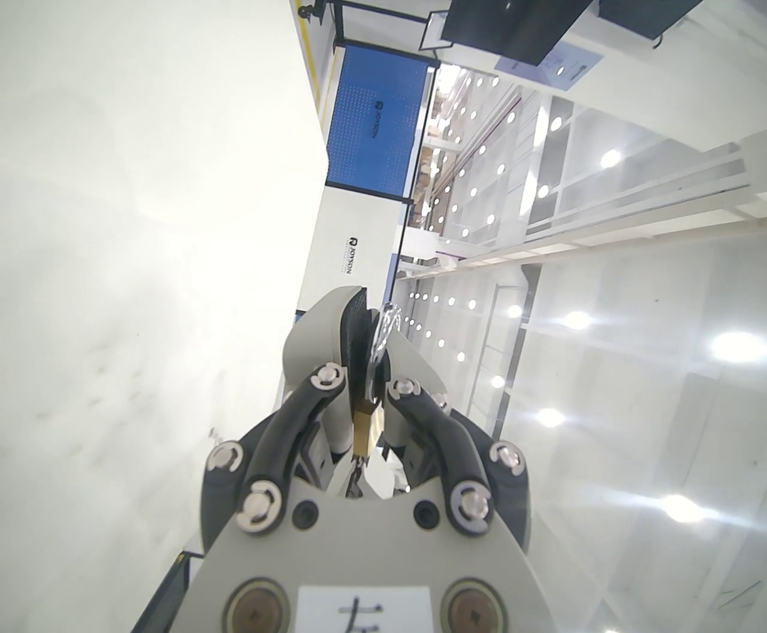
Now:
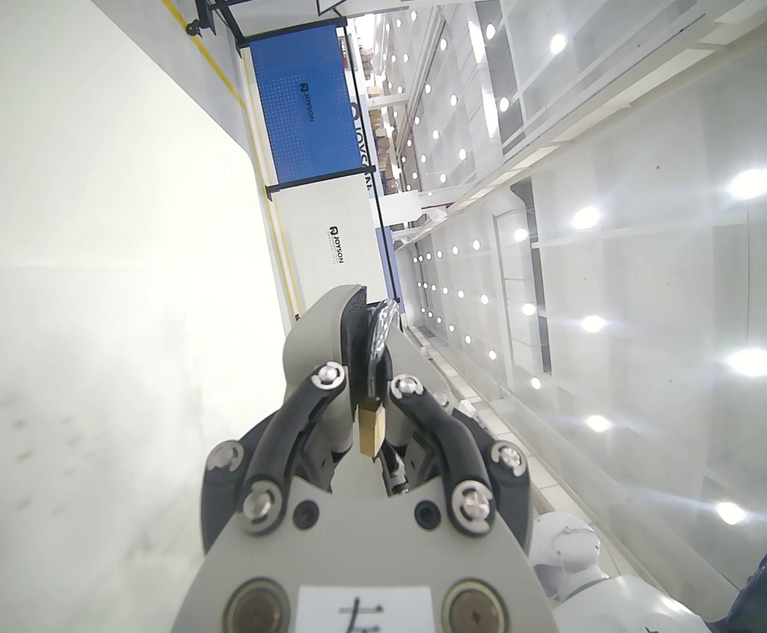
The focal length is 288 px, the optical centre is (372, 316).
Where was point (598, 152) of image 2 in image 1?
[609, 267]
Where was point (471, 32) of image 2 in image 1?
[540, 117]
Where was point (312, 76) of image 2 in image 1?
[389, 98]
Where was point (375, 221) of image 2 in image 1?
[394, 247]
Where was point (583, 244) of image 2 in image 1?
[567, 342]
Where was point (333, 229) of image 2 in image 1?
[353, 240]
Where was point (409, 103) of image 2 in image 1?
[461, 155]
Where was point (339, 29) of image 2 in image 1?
[431, 68]
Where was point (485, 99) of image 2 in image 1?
[528, 179]
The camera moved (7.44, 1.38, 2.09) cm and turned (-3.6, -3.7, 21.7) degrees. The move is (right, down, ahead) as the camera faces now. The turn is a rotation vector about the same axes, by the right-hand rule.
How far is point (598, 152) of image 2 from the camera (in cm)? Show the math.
Match in image 1: (609, 267)
Lens distortion: too large to triangulate
Depth by eye ≈ 548.4 cm
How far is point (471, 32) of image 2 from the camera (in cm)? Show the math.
Match in image 1: (540, 117)
Lens distortion: too large to triangulate
Depth by eye ≈ 647.2 cm
